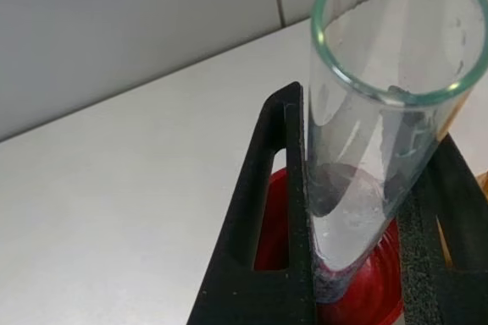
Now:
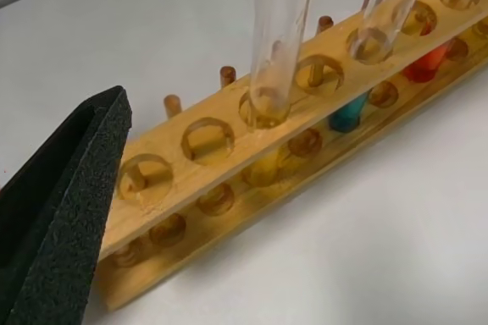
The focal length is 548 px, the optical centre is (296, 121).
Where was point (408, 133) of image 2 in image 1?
out of view
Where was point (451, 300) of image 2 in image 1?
out of view
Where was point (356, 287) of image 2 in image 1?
out of view
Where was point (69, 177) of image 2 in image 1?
on the gripper
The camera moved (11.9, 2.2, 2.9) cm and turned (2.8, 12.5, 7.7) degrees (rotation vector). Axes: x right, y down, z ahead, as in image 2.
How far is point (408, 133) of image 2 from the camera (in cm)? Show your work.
Match in image 1: out of view, so can't triangulate
Depth ≈ 33.9 cm
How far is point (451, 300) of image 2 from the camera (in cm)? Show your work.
Match in image 1: out of view, so can't triangulate
Depth ≈ 29.0 cm
